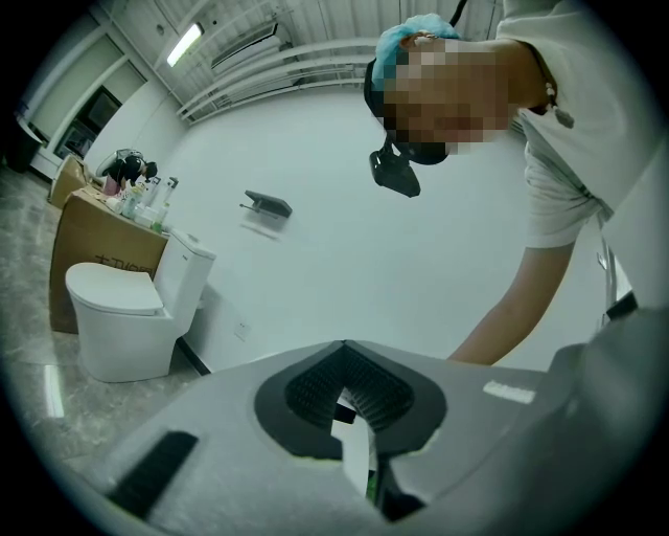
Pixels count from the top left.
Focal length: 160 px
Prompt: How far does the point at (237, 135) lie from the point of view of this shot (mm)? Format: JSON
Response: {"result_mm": 1220}

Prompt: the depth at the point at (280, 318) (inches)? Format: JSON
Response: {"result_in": 25.7}

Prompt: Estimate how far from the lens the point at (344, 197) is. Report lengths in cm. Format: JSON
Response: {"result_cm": 75.1}

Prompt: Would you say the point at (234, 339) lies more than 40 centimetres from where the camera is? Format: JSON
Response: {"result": true}

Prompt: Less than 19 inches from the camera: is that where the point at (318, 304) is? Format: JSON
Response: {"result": false}

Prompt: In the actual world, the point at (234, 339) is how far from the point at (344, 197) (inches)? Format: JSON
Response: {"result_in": 35.8}

